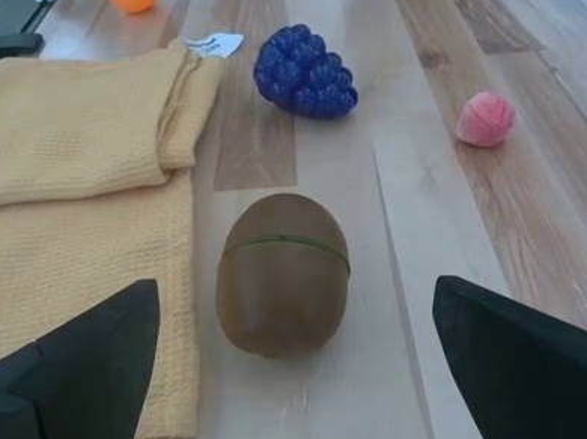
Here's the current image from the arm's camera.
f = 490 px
> If this image loads line by line from the top down, which of the purple grapes at pixel (306,72) or the brown kiwi appears on screen first?
A) the purple grapes
B) the brown kiwi
A
> With depth measured from the camera, does `depth(the brown kiwi) > depth(the purple grapes at pixel (306,72))` hold?
A) no
B) yes
A
